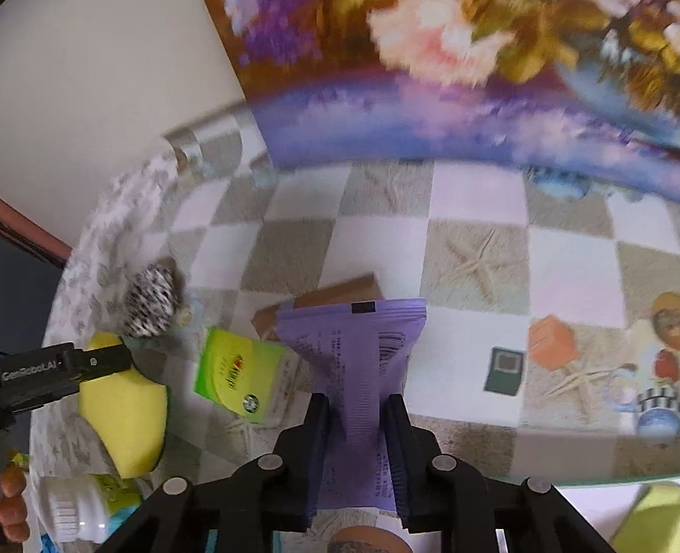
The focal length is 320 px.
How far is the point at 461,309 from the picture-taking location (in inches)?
6.76

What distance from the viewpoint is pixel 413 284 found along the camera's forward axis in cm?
18.8

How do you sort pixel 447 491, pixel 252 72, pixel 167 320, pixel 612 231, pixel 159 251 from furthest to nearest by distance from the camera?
pixel 159 251 > pixel 167 320 > pixel 252 72 > pixel 612 231 > pixel 447 491

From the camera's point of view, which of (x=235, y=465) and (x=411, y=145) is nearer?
(x=235, y=465)

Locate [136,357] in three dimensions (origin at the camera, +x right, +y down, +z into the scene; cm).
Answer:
(-20.1, 7.2, 25.5)

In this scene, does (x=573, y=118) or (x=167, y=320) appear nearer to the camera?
(x=573, y=118)

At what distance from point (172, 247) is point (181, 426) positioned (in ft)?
0.592

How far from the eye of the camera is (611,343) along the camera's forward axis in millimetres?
129

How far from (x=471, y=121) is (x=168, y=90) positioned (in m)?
0.383

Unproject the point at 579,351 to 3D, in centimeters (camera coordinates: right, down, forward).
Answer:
(13.5, 3.7, 13.6)

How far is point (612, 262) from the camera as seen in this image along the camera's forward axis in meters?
0.146

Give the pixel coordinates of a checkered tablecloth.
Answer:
(475,245)

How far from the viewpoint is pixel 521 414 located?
13.5 centimetres

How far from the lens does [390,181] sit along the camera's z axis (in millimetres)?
229

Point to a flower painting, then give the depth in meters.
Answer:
[450, 60], 0.159 meters

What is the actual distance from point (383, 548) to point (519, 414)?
4.27 inches

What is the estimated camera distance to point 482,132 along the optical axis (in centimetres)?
19.0

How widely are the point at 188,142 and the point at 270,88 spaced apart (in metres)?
0.183

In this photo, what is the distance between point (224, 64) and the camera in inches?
11.62
